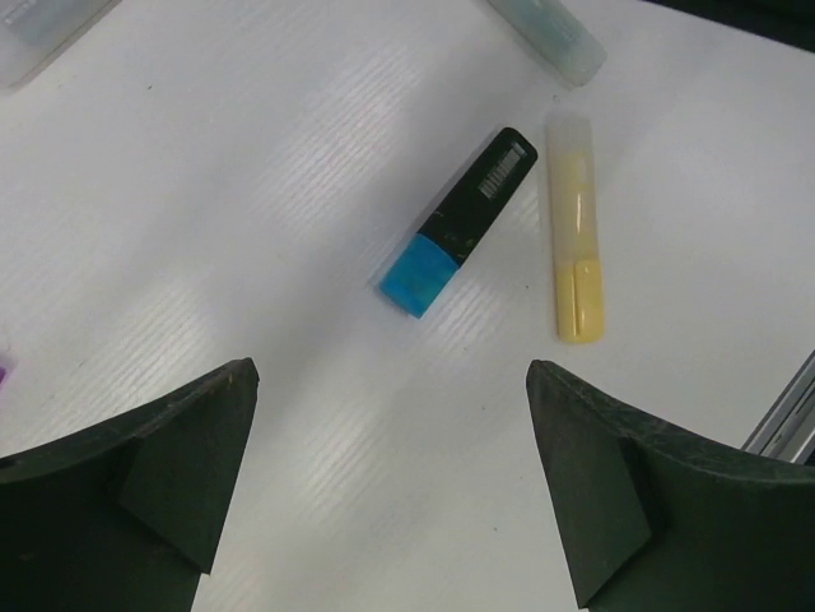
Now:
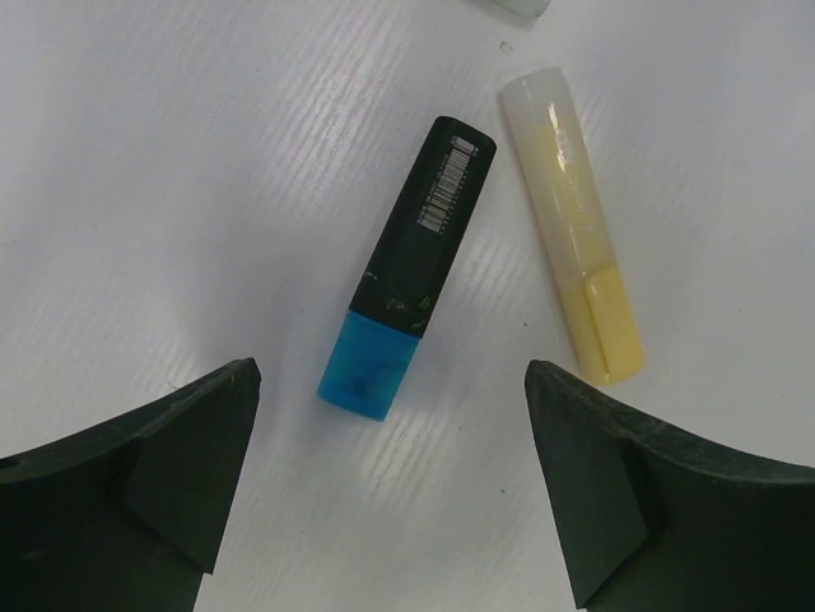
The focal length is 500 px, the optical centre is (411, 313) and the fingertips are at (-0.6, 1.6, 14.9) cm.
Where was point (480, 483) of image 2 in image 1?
[470, 395]
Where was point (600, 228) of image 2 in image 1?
[592, 232]
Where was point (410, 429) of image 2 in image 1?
[432, 336]
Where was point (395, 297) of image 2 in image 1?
[451, 232]
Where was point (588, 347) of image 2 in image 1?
[568, 314]
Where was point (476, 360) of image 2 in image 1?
[489, 301]
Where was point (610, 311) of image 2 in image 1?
[588, 290]
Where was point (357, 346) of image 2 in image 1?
[418, 257]
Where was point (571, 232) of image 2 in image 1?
[572, 229]
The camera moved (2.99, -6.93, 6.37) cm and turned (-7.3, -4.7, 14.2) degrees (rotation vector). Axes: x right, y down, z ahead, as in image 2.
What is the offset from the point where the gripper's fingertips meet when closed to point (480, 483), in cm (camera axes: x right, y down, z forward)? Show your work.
Same point in image 1: (470, 395)
Lens distortion: small
With the camera's turn undone = (470, 395) rotated by (7.3, 4.7, -14.2) degrees = (521, 310)
Shift in y = 310 − 483 = -173 px
Pixels from centre = 310 − 313 = -3 px
Depth = (focal length × move down − pixels from centre × move ahead) / shift = (500 × (-6.93) − (-3) × 6.37) / (-173) = (-3465 − (-19.11)) / (-173) = -3445.89 / (-173) = 19.9 cm
Right of the camera = (x − centre x) × depth / focal length = (480 − 411) × 19.9 / 500 = 2.7 cm
Down from the camera = (y − centre y) × depth / focal length = (483 − 313) × 19.9 / 500 = 6.8 cm
Offset = (right, down, depth) − fingertips = (2.7, 6.8, 19.9) − (-0.6, 1.6, 14.9) = (3.3, 5.2, 5.0) cm
Would closing now pinch that exact spot? no
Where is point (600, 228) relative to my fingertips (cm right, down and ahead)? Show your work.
Same point in image 1: (592, 232)
Lens distortion: small
With the camera's turn undone = (592, 232) rotated by (7.3, 4.7, -14.2) degrees = (611, 111)
Shift in y = 111 − 228 = -117 px
Pixels from centre = 111 − 313 = -202 px
Depth = (focal length × move down − pixels from centre × move ahead) / shift = (500 × (-6.93) − (-202) × 6.37) / (-117) = (-3465 − (-1286.74)) / (-117) = -2178.26 / (-117) = 18.6 cm
Right of the camera = (x − centre x) × depth / focal length = (600 − 411) × 18.6 / 500 = 7.0 cm
Down from the camera = (y − centre y) × depth / focal length = (228 − 313) × 18.6 / 500 = -3.2 cm
Offset = (right, down, depth) − fingertips = (7.0, -3.2, 18.6) − (-0.6, 1.6, 14.9) = (7.6, -4.8, 3.7) cm
Would closing now pinch that exact spot? no
